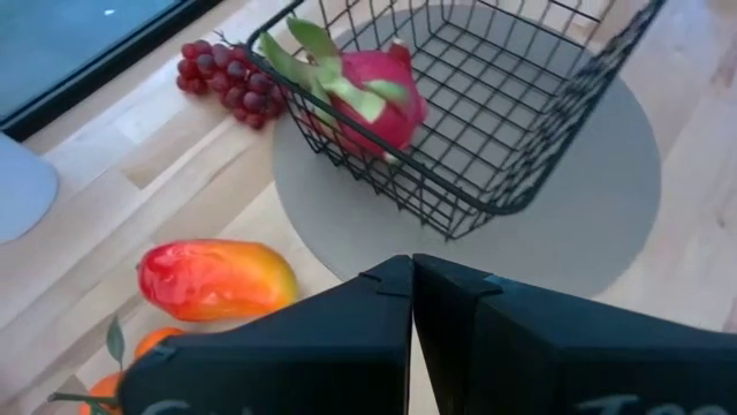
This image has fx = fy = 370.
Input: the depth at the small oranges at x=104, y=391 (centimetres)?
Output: about 25.0 cm
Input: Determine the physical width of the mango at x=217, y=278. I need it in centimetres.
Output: about 5.9 cm
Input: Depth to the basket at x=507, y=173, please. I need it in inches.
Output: about 14.2 in
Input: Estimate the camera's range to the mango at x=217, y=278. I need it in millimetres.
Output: about 266 mm
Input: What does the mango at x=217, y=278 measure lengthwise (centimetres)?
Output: about 11.3 cm
